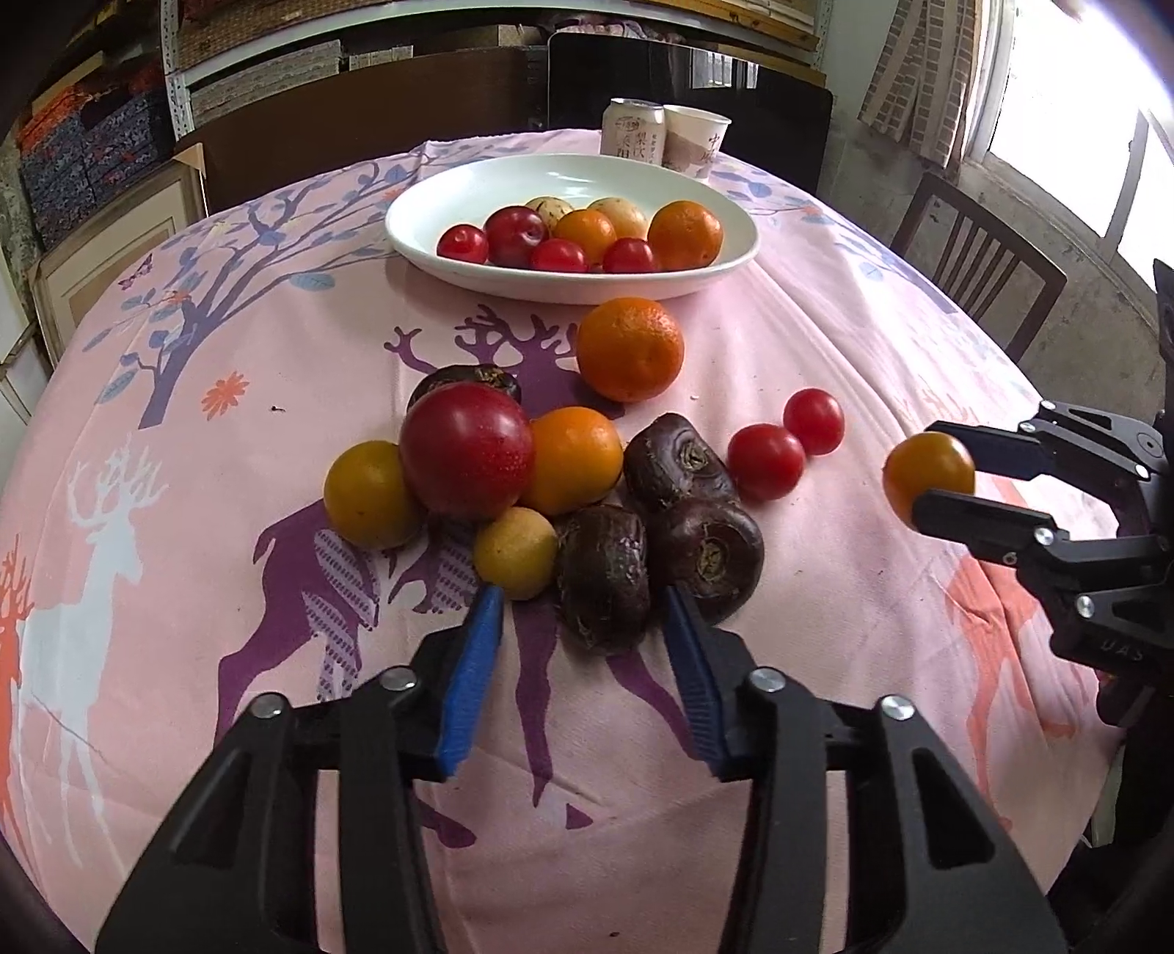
If the camera's far clipping plane were pulled steadily inward, which of the paper cup or the red plum would get clipped first?
[A] the red plum
[B] the paper cup
[B]
If a function returns true when its first argument is nearer the camera, does `check(the red plum, the paper cup)` return true?
[A] no
[B] yes
[B]
A hand reaching in from which edge of the photo is less likely to knock the pink deer-print cloth near (221, 411), right or left?
[A] right
[B] left
[A]
